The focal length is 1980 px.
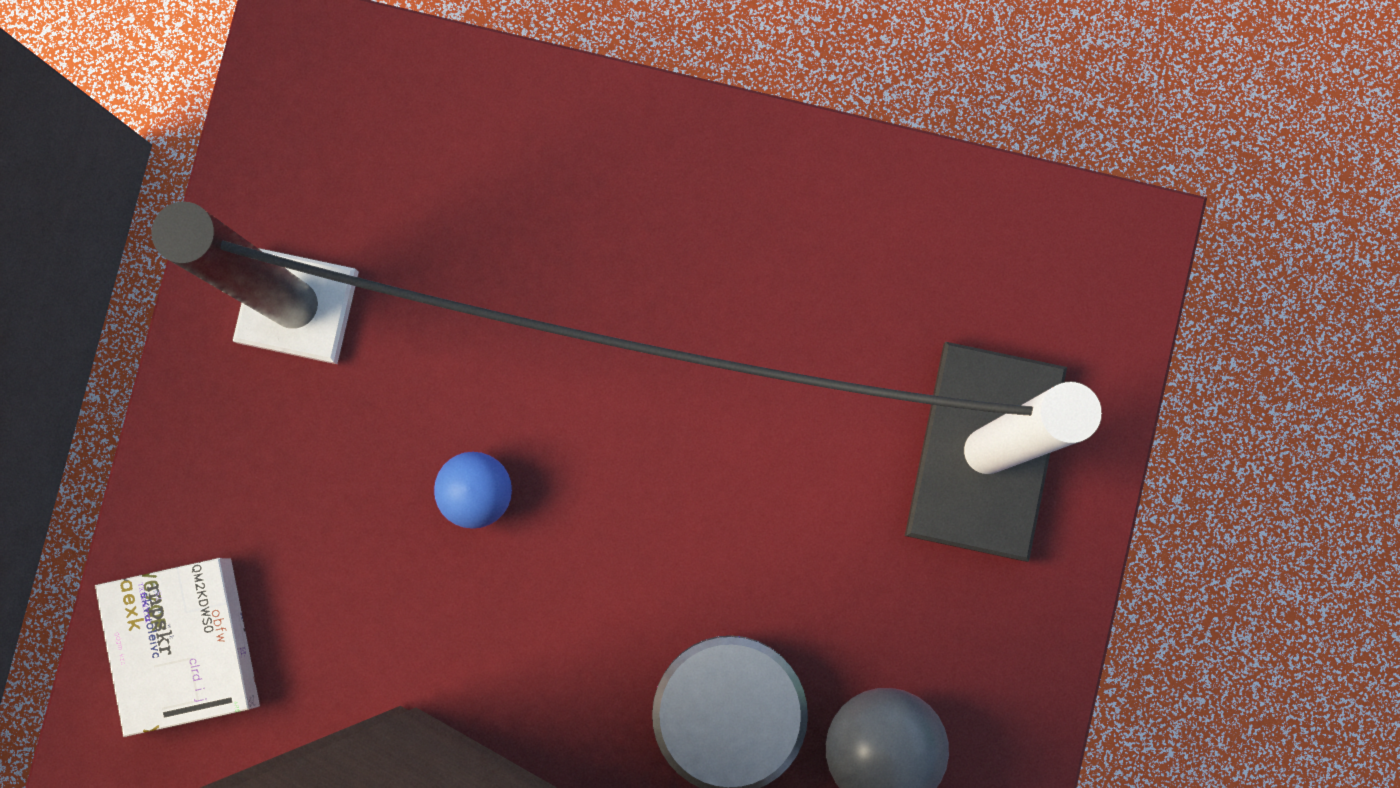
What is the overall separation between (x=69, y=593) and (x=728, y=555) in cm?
105.0

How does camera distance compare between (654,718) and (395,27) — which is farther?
(395,27)

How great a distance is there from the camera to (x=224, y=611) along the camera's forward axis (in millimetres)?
1091

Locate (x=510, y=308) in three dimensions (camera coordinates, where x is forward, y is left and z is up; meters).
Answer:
(1.134, 0.109, 0.049)

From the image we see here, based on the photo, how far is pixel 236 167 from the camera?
1143 mm

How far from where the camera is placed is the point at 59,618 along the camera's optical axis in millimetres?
1946

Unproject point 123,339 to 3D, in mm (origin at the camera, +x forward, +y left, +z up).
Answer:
(1971, 575, 54)

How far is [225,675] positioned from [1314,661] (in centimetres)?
121.3

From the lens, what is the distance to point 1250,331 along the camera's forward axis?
1.96 metres

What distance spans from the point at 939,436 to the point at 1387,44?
1.11m

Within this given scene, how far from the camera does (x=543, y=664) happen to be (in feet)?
3.66

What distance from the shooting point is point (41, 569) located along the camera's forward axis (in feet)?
6.40

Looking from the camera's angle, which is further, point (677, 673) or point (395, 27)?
point (395, 27)

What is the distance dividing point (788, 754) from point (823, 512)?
0.14 meters

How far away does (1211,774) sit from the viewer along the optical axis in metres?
1.92

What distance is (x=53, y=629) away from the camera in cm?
194.5
